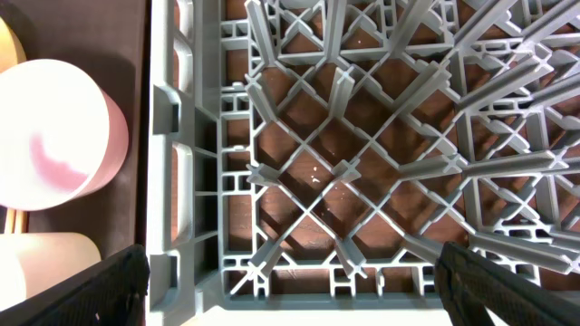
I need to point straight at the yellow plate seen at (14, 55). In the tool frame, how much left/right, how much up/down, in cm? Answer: Left by 25.5 cm, up by 4.8 cm.
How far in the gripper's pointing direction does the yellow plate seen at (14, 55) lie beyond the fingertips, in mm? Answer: Approx. 214 mm.
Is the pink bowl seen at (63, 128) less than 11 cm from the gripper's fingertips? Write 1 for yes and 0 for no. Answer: 0
